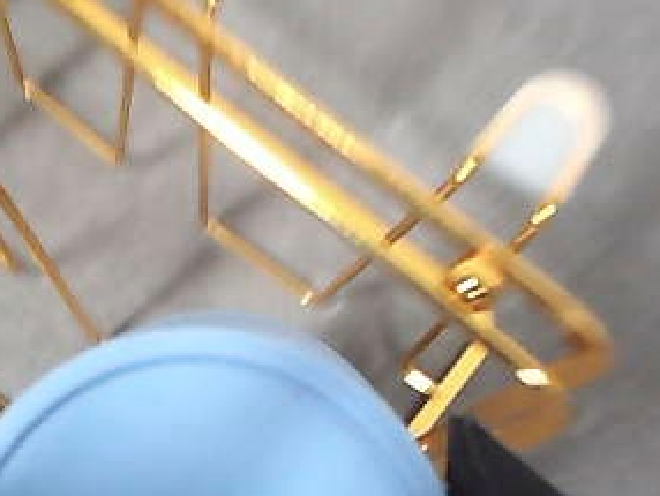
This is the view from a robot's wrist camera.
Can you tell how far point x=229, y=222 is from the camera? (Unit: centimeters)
34.5
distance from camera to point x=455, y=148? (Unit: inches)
14.3
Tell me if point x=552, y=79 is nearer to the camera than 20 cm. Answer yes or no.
no
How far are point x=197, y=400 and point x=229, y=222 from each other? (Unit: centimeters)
23.5
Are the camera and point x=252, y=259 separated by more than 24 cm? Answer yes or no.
yes
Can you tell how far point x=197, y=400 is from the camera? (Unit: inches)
4.4
